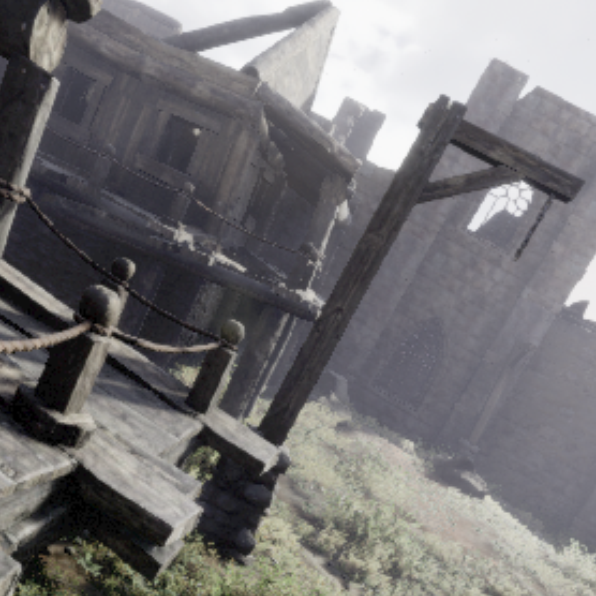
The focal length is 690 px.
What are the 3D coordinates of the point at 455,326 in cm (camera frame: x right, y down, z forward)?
(520, 115, 2426)

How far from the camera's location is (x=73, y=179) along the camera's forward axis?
11040 millimetres

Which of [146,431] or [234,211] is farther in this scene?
[234,211]

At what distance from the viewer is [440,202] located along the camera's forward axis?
2408 centimetres

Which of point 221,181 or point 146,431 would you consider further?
point 221,181

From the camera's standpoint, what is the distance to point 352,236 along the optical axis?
80.2 feet

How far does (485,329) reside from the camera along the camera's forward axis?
2425cm

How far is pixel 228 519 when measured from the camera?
6.51 metres

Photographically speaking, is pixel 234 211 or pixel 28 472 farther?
pixel 234 211

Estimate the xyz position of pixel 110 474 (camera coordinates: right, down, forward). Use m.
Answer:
(-0.96, 0.90, 3.30)

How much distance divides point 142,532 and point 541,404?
902 inches

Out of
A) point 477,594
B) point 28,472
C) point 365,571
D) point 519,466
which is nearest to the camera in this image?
point 28,472

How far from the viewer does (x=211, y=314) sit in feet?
58.1

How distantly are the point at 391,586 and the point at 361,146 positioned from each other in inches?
1080

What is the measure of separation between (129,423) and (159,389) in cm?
90

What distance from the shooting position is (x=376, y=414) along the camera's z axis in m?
24.2

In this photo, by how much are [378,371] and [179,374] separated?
11.0 metres

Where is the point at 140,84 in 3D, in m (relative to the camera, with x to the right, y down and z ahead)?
(-3.17, -4.10, 13.89)

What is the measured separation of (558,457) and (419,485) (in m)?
10.6

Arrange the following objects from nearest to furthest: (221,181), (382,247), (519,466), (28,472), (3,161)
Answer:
1. (28,472)
2. (3,161)
3. (382,247)
4. (221,181)
5. (519,466)

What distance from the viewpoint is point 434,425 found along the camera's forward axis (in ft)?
79.4

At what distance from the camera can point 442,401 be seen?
24.2 m

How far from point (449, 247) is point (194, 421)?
65.6 feet
